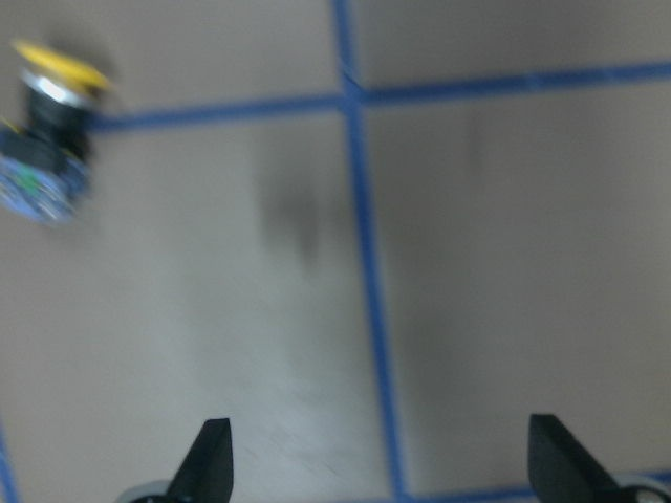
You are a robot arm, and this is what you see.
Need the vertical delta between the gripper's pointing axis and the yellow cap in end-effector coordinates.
up by 0.134 m

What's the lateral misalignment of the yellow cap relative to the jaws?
left by 0.140 m

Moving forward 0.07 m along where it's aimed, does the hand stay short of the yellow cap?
yes

